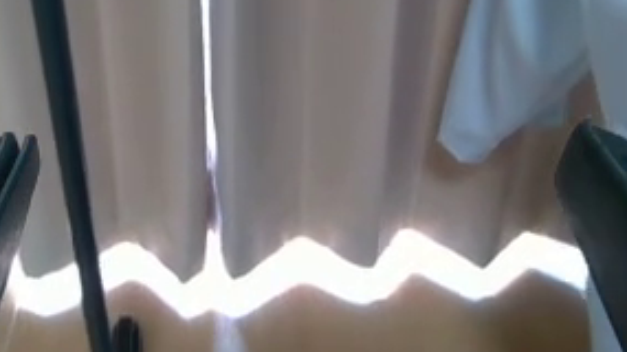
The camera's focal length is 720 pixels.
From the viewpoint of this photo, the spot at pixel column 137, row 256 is 103.2 centimeters away.
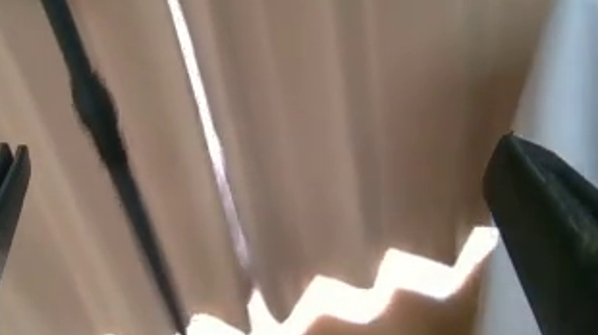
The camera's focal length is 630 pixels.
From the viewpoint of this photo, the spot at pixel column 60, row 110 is 83.9 centimeters away.
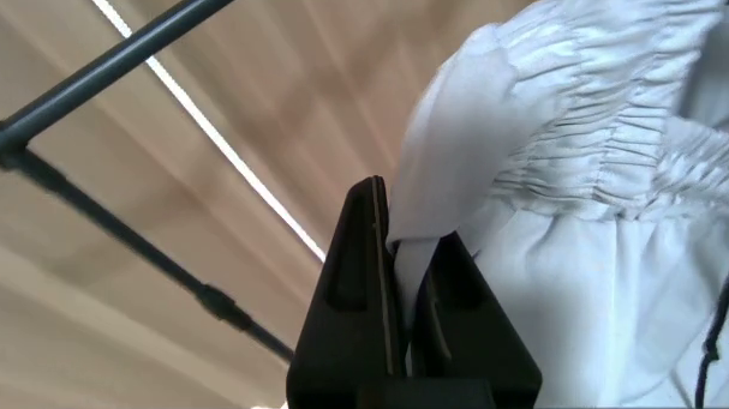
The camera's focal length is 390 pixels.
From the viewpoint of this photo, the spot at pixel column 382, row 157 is 87.2 centimeters away.
